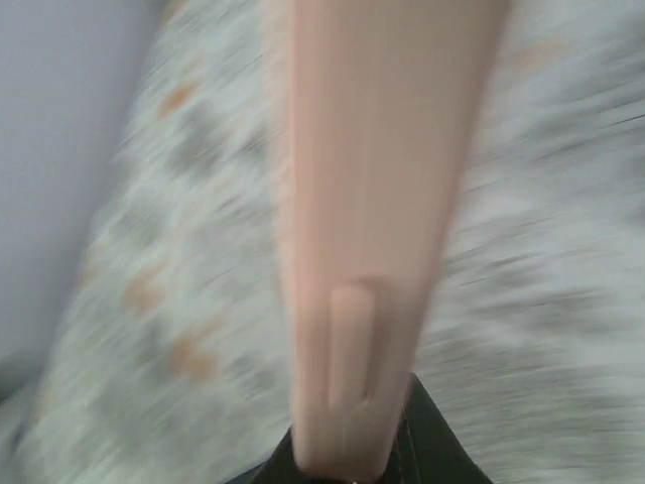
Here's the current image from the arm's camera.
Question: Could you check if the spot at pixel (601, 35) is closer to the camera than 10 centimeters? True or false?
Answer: False

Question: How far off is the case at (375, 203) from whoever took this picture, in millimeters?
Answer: Approx. 54 millimeters

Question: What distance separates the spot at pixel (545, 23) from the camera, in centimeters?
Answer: Approx. 22.0 centimeters

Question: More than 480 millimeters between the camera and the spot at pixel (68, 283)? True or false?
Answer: True

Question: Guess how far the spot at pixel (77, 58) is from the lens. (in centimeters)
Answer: Approx. 64.5 centimeters

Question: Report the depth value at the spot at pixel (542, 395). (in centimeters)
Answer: Approx. 18.5 centimeters

